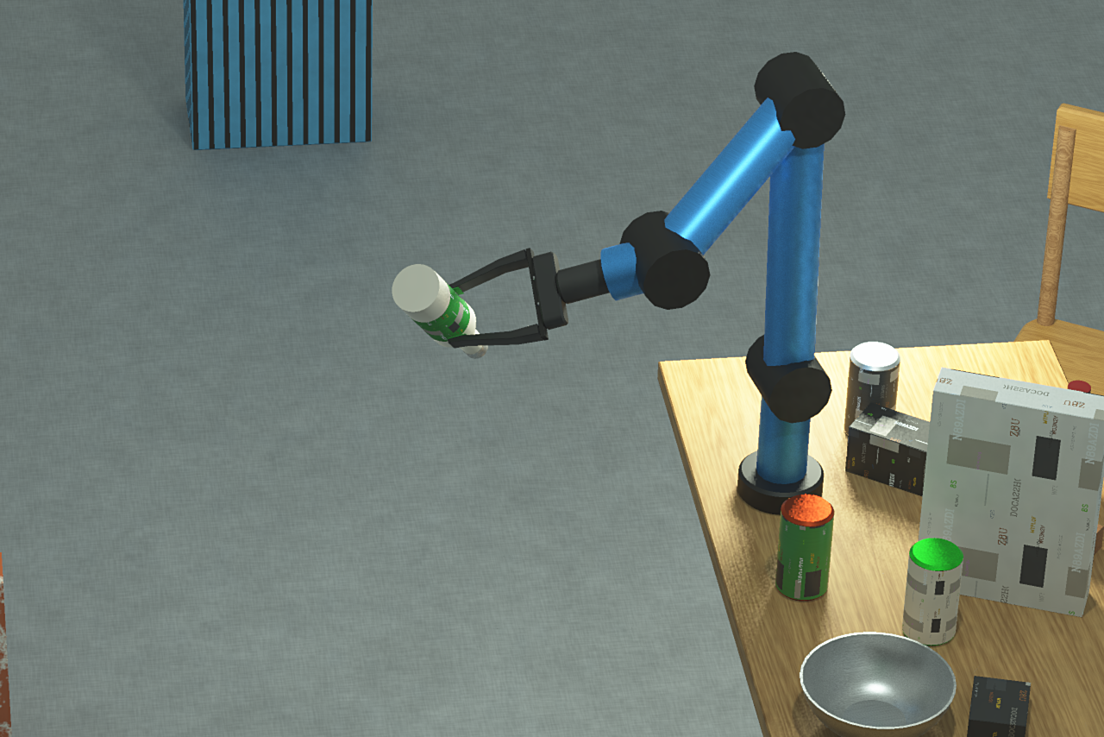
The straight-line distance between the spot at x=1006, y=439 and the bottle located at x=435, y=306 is 72cm.
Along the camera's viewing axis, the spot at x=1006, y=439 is 498cm out.
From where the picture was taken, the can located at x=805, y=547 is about 505cm away.
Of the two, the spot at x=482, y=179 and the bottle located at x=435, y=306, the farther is the spot at x=482, y=179.
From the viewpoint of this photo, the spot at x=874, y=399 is 535cm away.
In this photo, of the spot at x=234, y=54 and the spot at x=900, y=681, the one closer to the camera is the spot at x=900, y=681.
